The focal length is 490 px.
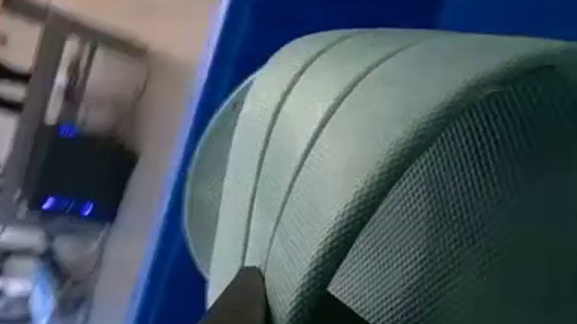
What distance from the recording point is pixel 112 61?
2931 mm

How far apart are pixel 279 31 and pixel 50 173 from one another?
255.1 centimetres

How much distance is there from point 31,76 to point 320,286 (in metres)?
2.889

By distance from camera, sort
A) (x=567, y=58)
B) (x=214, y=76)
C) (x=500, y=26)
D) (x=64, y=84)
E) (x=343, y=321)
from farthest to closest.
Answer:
(x=64, y=84), (x=500, y=26), (x=214, y=76), (x=567, y=58), (x=343, y=321)

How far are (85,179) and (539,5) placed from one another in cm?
265.1

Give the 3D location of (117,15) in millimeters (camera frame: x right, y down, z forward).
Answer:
(-1176, -996, 3343)

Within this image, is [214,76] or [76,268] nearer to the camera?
[214,76]

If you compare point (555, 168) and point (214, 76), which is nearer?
point (555, 168)

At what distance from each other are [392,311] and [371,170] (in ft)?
0.275

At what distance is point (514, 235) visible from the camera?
15.1 cm

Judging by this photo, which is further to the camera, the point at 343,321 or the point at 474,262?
the point at 474,262

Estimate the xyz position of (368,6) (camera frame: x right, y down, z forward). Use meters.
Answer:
(0.055, -0.108, 0.363)

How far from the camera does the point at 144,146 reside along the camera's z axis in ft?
9.125

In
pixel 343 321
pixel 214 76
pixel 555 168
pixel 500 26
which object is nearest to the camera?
pixel 343 321

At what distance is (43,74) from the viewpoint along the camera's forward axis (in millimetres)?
2595

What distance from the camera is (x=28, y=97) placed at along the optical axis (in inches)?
100.78

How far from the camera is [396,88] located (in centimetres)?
9.4

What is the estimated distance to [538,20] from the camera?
0.353 m

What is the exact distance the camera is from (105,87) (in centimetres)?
292.4

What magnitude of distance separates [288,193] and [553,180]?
88 mm

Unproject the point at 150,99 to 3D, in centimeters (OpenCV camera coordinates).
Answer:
(-80.9, -36.4, 283.7)

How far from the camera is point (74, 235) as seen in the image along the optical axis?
3.061 metres
